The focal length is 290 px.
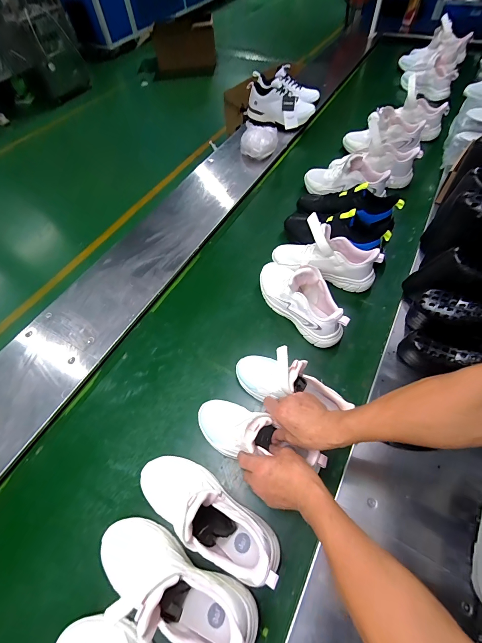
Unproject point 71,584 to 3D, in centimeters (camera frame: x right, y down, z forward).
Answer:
(-28.1, 43.6, 47.6)

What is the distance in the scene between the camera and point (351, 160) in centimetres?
89.5

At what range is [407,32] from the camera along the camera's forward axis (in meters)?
1.78

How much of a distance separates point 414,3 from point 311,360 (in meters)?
2.13

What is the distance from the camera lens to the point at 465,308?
53.1cm

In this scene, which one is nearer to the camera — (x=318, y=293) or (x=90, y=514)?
(x=90, y=514)

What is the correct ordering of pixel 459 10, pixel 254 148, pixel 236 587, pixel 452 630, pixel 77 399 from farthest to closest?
pixel 459 10 → pixel 254 148 → pixel 77 399 → pixel 236 587 → pixel 452 630

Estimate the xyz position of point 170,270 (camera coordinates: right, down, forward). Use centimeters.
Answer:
(-20.4, -14.7, 83.1)

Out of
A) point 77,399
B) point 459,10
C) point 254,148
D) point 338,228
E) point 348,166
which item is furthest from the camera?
point 459,10

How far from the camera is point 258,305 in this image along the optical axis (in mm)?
782

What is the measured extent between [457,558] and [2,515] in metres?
0.79

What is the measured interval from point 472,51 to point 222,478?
213.4cm

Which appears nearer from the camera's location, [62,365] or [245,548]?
[245,548]

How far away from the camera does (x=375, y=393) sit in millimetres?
599

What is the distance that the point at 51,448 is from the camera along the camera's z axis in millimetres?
587

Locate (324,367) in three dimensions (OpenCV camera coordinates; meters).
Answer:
(0.194, 0.106, 0.669)

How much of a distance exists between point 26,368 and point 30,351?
0.145 feet

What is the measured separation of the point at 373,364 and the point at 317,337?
14.2 centimetres

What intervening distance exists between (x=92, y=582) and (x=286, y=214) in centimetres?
103.9

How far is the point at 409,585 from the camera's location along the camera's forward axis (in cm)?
28.3

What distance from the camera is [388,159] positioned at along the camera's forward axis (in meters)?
0.95

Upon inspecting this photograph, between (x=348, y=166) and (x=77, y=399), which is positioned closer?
(x=77, y=399)

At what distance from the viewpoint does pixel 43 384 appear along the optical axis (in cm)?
65.4
